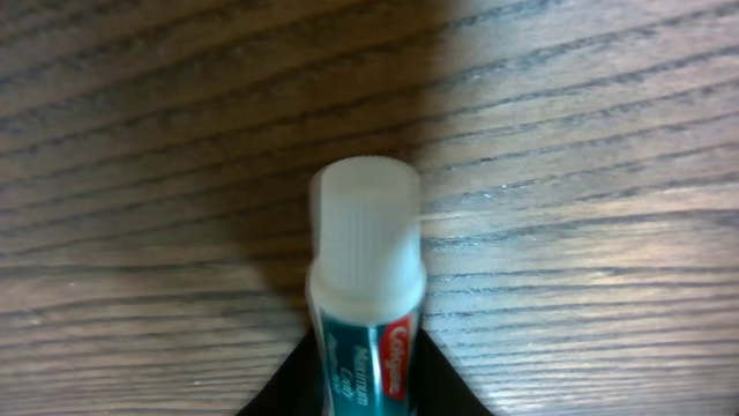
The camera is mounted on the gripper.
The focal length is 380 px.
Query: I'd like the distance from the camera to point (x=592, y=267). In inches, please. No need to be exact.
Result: 3 in
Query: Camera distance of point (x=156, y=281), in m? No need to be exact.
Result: 0.09 m
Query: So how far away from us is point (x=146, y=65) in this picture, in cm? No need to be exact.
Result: 7 cm
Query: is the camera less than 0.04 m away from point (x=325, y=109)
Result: No
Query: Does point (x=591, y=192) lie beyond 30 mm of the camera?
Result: Yes
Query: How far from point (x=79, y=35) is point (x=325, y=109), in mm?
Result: 44 mm
